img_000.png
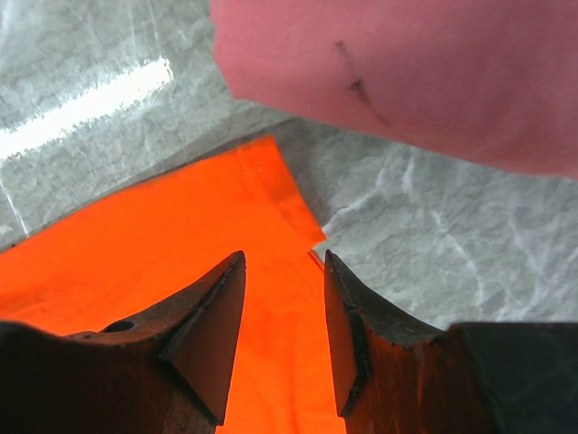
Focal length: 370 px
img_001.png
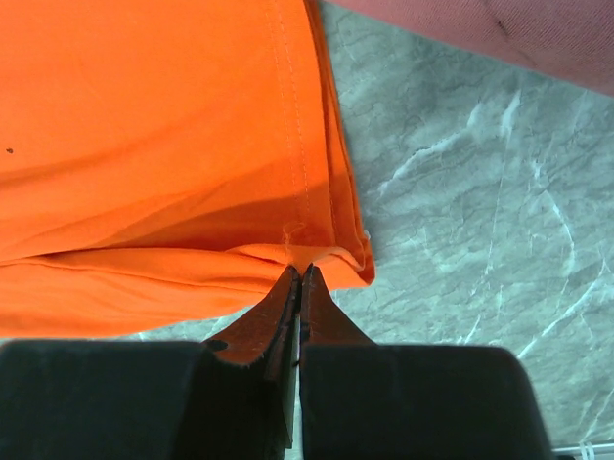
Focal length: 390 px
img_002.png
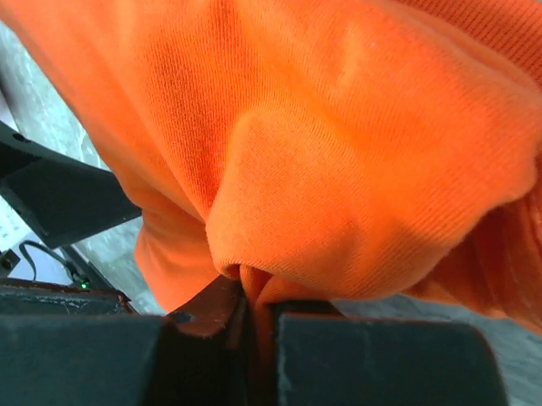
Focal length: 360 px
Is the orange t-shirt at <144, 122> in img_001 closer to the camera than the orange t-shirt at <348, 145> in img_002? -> no
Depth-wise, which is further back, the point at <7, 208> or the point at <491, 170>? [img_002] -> the point at <7, 208>
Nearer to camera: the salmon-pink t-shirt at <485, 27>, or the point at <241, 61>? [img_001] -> the salmon-pink t-shirt at <485, 27>
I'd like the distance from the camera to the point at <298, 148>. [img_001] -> 17.9cm
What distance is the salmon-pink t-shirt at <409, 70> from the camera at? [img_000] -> 11.3cm
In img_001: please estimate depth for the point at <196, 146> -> 18.5cm
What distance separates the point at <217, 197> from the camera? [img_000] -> 20.0cm
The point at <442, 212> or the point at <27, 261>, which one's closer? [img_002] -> the point at <442, 212>
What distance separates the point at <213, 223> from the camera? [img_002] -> 9.7cm
